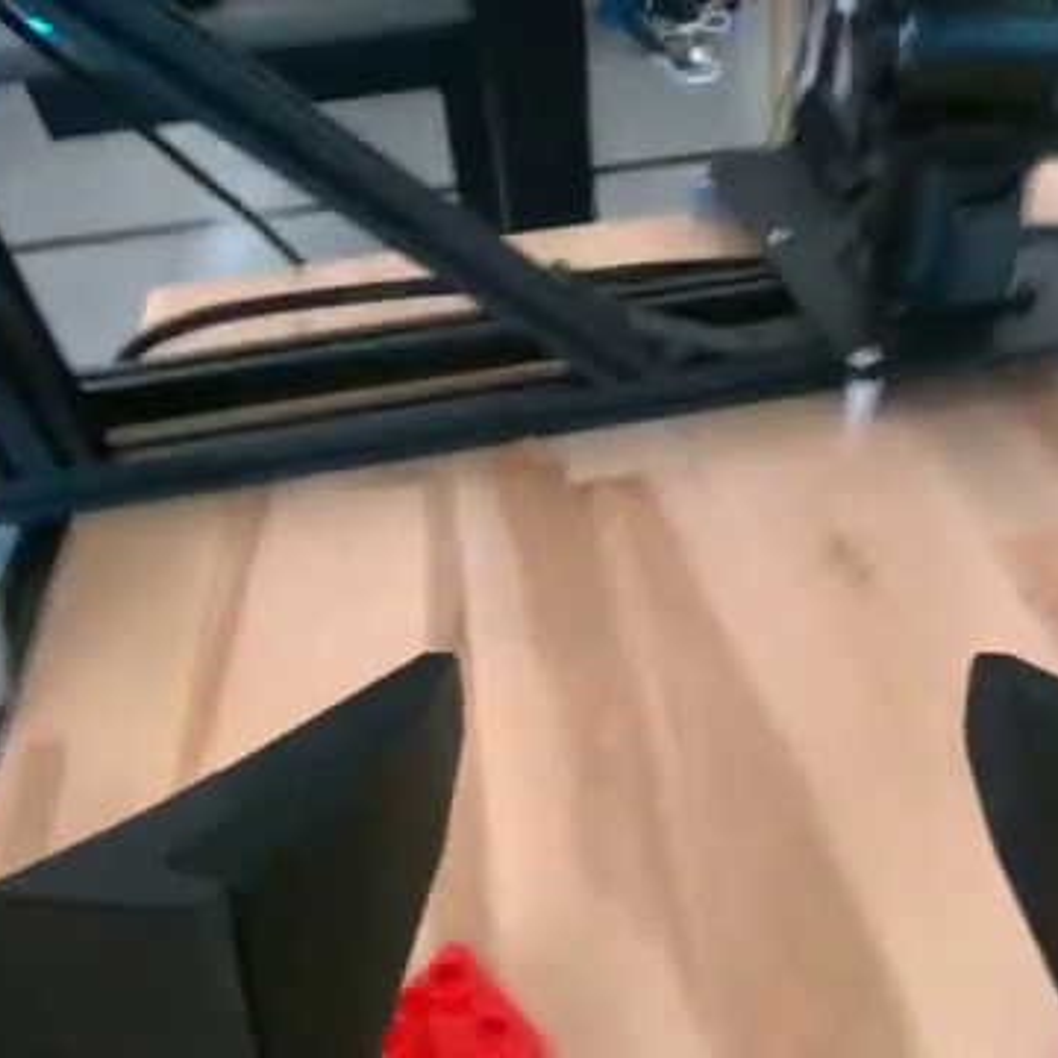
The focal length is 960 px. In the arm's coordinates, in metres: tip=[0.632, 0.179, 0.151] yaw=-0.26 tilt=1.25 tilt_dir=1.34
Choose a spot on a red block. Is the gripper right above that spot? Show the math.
Red block: pixel (456, 1015)
Where the gripper would land: below the picture
Offset right in the picture: about -0.057 m
Offset up in the picture: about 0.019 m
Picture right, in the arm's axes = (cos(yaw), sin(yaw)) = (cos(-0.26), sin(-0.26)) = (0.966, -0.257)
Picture up, in the arm's axes = (-sin(yaw), cos(yaw)) = (0.257, 0.966)
Move = offset right * picture right + offset up * picture up = -0.057 * (0.966, -0.257) + 0.019 * (0.257, 0.966) = (-0.050, 0.033) m
New position = tip + move = (0.632, 0.179) + (-0.050, 0.033) = (0.582, 0.212) m
Length of the move = sqrt((-0.050)^2 + 0.033^2) = 0.060 m
Lined up (within 0.02 m)? 0.060 >= 0.02, so no
